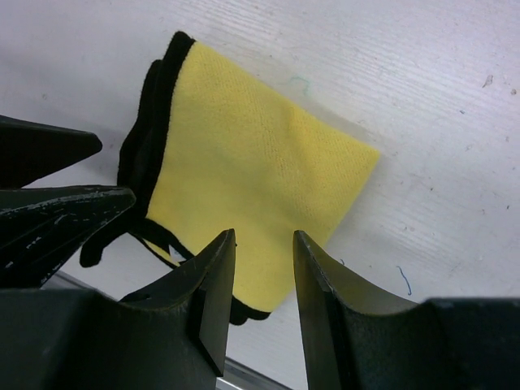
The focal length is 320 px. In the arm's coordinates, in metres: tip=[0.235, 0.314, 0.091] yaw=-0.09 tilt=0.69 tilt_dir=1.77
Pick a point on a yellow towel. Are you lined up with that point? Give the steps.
Yellow towel: at (231, 156)
Where the gripper would land if lowered vertically: (281, 214)
Error right in the image ≈ -0.028 m
Error up in the image ≈ 0.035 m
Image right, in the arm's axes = (cos(yaw), sin(yaw)) = (cos(-0.09), sin(-0.09)) = (0.996, -0.090)
Image up, in the arm's axes = (-sin(yaw), cos(yaw)) = (0.090, 0.996)
Move = error right * image right + error up * image up = -0.028 * (0.996, -0.090) + 0.035 * (0.090, 0.996) = (-0.025, 0.037) m
Goal = tip + move = (0.235, 0.314) + (-0.025, 0.037) = (0.210, 0.351) m
Length of the move = sqrt((-0.025)^2 + 0.037^2) = 0.045 m
Lined up (within 0.02 m)? 0.045 >= 0.02, so no
